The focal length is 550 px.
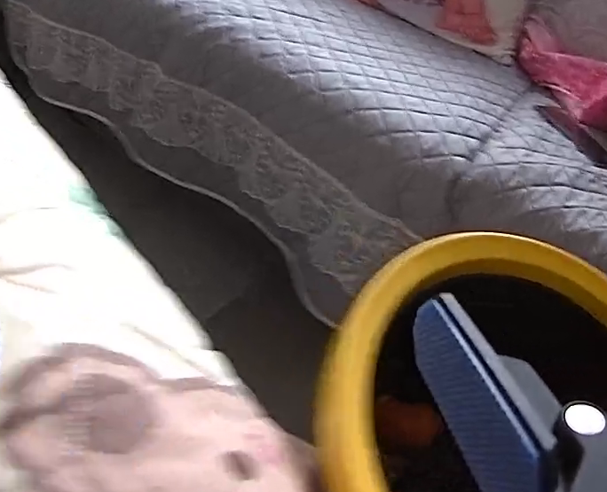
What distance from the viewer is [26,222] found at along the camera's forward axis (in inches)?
9.24

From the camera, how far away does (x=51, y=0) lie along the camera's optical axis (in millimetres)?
834

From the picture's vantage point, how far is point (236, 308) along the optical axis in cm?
88.5

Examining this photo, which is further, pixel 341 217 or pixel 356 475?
pixel 341 217

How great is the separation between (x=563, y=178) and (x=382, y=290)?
0.45 meters

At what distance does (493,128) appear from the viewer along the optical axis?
70.9 centimetres

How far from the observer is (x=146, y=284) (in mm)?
279

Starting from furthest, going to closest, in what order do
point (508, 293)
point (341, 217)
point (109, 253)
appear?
point (341, 217)
point (508, 293)
point (109, 253)

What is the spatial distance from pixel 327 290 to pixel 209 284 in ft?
0.87

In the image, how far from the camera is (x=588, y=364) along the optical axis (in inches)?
14.29

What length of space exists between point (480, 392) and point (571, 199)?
0.60m

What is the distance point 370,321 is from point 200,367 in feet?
0.30

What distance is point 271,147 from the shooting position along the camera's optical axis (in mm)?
709

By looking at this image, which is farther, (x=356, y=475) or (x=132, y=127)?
(x=132, y=127)

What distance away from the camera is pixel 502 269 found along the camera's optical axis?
1.167ft

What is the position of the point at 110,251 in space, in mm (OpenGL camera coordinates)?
(-101, -4, -276)

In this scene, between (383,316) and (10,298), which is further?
(383,316)

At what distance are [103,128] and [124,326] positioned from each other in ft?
3.05

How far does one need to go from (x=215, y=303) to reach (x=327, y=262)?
26.0 cm

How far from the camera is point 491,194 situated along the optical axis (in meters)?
0.61

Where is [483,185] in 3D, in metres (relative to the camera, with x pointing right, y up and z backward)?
(0.213, 0.064, -0.618)

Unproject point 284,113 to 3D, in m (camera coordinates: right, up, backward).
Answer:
(-0.023, 0.167, -0.678)

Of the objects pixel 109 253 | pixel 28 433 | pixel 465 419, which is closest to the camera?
pixel 465 419
